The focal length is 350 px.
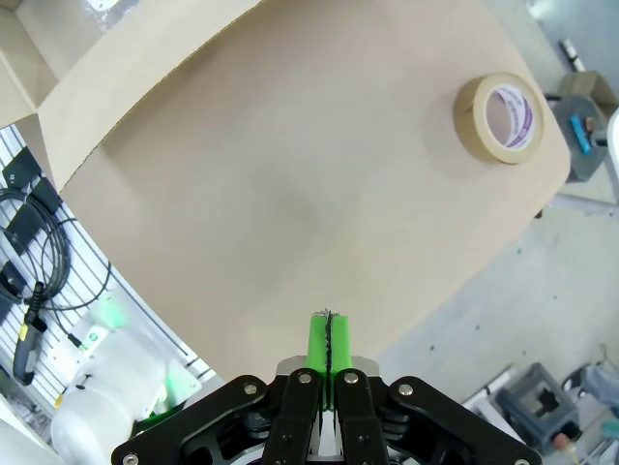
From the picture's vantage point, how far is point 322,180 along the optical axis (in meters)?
0.393

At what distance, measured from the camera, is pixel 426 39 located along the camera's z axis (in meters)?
0.367

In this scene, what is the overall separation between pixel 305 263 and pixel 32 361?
2.000 ft

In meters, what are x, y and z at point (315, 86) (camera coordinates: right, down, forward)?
(0.006, -0.173, 0.369)

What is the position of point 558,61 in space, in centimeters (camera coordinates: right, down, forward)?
(123.3, -88.7, 126.0)

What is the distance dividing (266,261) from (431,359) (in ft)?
4.805

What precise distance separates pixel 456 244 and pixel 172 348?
1.644ft

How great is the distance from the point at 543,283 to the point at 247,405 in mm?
1959

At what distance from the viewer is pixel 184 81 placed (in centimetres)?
35.1

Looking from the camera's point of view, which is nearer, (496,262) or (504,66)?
(504,66)

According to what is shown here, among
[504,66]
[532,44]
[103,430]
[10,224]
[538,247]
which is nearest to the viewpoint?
[103,430]

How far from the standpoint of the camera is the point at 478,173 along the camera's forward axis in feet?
1.351

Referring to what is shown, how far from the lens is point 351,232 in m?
0.410

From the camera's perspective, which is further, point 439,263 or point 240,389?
point 439,263

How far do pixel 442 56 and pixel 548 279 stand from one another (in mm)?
1703

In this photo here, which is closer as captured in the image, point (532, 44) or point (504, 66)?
point (504, 66)

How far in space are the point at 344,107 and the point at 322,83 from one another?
37 mm

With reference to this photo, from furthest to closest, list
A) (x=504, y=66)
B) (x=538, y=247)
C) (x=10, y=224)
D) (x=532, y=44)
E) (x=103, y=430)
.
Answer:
(x=538, y=247) → (x=532, y=44) → (x=10, y=224) → (x=504, y=66) → (x=103, y=430)

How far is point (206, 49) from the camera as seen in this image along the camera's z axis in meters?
0.346

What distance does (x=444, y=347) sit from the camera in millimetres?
1583

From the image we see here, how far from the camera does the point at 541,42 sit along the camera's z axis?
48.34 inches

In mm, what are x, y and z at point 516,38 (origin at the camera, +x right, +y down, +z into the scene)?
(944, -922, 1212)

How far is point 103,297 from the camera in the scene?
1.769ft
